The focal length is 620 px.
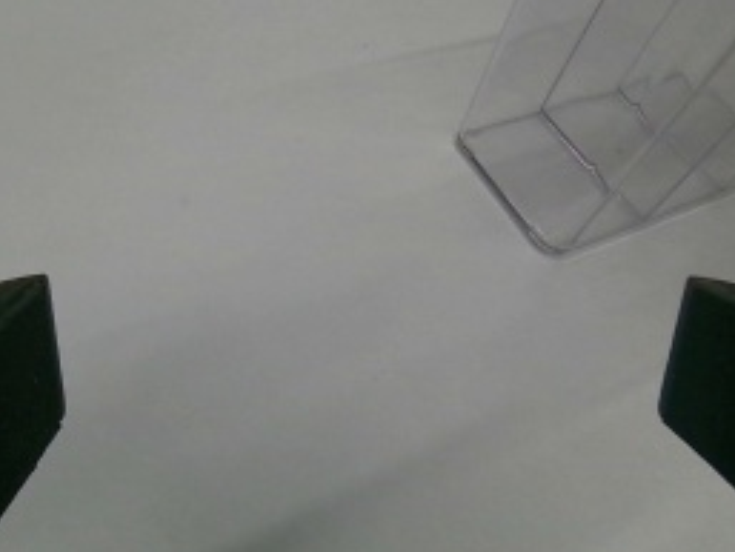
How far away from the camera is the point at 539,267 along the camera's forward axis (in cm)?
20.2

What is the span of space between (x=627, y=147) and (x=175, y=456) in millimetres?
142

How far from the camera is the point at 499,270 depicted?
0.20 m

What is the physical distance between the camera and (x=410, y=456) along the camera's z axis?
158mm

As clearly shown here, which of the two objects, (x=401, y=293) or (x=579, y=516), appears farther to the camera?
(x=401, y=293)

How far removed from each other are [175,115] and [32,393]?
0.15m

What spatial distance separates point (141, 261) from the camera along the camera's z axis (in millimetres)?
172

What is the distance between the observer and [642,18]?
0.513ft

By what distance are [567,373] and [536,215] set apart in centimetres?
5.6

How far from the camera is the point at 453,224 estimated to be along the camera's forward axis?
0.672 feet

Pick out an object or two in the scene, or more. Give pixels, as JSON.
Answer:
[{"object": "organiser", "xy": [642, 107]}]

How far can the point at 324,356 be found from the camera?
168 millimetres

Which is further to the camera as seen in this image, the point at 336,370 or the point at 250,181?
the point at 250,181

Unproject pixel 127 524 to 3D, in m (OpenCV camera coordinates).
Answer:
(-0.054, 0.056, 0.134)

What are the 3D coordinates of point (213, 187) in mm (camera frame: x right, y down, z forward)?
(-49, -28, 193)

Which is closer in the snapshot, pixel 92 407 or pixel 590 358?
pixel 92 407

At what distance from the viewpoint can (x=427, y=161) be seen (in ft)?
0.72

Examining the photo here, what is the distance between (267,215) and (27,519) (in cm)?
10.4
